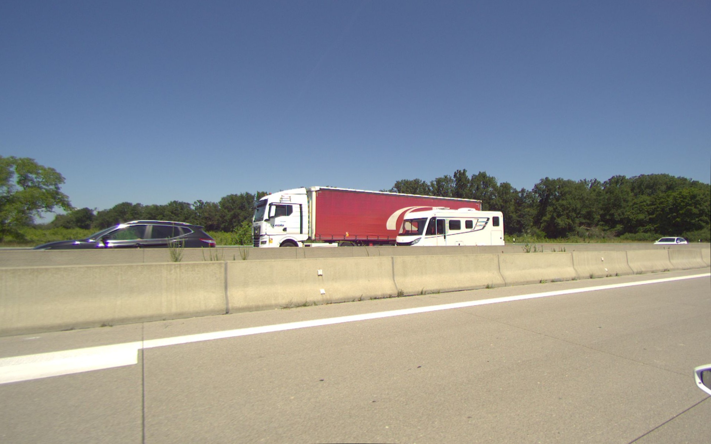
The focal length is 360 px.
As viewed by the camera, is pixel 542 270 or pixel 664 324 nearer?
pixel 664 324

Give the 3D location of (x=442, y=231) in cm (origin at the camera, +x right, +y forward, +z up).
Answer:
(471, 2036, -36)

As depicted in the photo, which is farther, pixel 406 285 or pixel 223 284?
pixel 406 285

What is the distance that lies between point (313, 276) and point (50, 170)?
5604cm

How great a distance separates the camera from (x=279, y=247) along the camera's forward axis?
9.03 meters

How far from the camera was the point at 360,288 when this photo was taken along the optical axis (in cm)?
735

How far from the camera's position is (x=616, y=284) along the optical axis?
973 centimetres

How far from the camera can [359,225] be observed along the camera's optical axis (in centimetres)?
2213

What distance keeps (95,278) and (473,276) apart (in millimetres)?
7788

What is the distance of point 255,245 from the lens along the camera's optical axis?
8754mm

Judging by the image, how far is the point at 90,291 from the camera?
523 centimetres

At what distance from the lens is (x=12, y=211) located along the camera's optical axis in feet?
139

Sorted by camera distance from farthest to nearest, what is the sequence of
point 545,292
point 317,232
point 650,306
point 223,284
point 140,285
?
point 317,232, point 545,292, point 650,306, point 223,284, point 140,285

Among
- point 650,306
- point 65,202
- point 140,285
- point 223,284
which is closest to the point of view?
point 140,285

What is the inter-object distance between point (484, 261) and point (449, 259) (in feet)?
4.21

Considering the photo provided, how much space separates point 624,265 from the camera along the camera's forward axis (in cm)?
1321

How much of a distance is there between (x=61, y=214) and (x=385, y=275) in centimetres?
5590

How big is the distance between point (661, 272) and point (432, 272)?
968 centimetres

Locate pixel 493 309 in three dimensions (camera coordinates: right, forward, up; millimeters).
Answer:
(2440, 6562, -1464)

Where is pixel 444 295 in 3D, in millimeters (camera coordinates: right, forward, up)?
(1847, 7782, -1446)

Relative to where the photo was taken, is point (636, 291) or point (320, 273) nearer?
point (320, 273)

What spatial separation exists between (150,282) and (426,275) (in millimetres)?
5551

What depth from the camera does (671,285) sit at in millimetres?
9772
